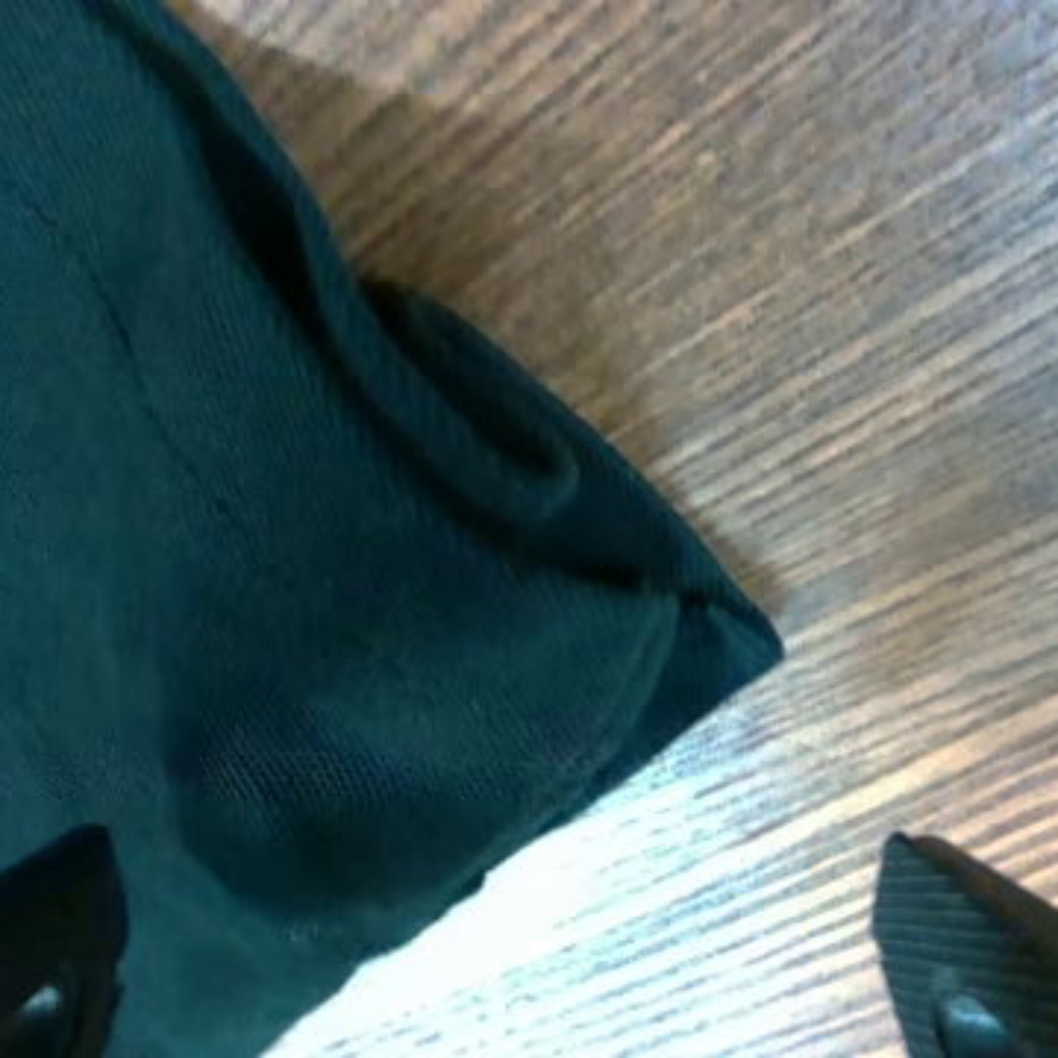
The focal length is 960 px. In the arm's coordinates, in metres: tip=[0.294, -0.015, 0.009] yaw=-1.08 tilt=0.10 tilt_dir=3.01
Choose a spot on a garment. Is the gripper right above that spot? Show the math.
Garment: at (107, 530)
Going straight down, the gripper lands at: (524, 807)
Offset right in the image ≈ -0.044 m
Offset up in the image ≈ 0.028 m
Image right, in the arm's axes = (cos(yaw), sin(yaw)) = (cos(-1.08), sin(-1.08)) = (0.471, -0.882)
Image up, in the arm's axes = (-sin(yaw), cos(yaw)) = (0.882, 0.471)
Move = offset right × image right + offset up × image up = -0.044 × (0.471, -0.882) + 0.028 × (0.882, 0.471) = (0.004, 0.052) m
Target = tip + move = (0.294, -0.015) + (0.004, 0.052) = (0.298, 0.037) m
Length of the move = √(0.004² + 0.052²) = 0.052 m
Lined up (within 0.02 m)? 0.052 ≥ 0.02, so no
